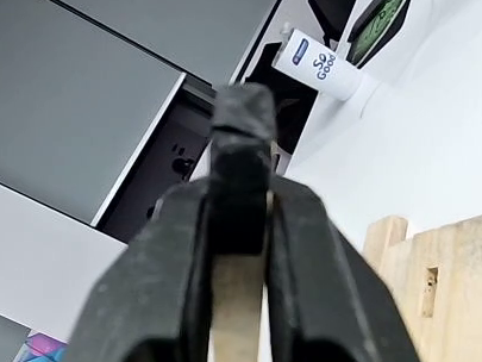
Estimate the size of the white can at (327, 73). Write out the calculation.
Actual size ≈ 16.9 cm
Endpoints: (282, 46), (354, 90)
Size in the image = √((354 - 282)² + (90 - 46)²) = 84 px
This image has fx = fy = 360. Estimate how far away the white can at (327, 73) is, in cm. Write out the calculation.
Depth = focal length × actual size / size in the image = 360 × 16.9 / 84 = 72.4 cm
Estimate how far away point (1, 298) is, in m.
1.543
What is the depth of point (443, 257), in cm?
25.5
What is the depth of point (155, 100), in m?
2.154
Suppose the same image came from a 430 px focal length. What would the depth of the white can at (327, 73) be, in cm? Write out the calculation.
Depth = focal length × actual size / size in the image = 430 × 16.9 / 84 = 86.5 cm
